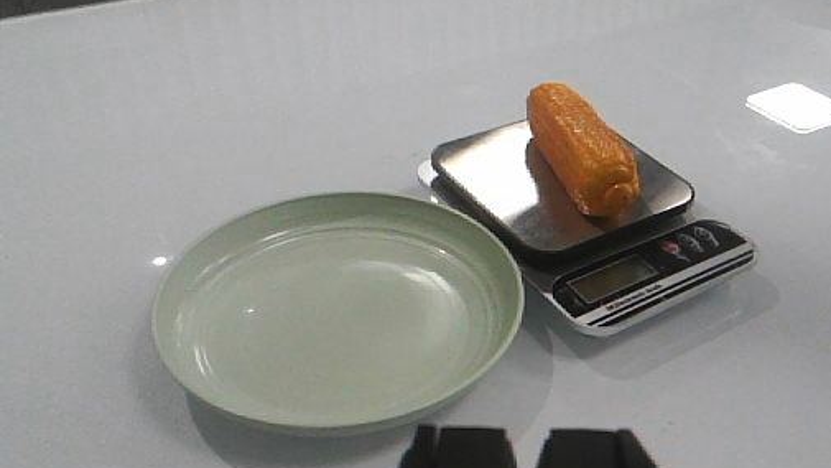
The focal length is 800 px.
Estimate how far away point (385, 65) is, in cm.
73.7
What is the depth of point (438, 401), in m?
0.384
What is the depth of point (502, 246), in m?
0.477
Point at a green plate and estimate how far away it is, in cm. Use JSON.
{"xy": [346, 312], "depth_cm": 46.3}
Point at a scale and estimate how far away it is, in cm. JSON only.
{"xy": [619, 271], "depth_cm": 48.0}
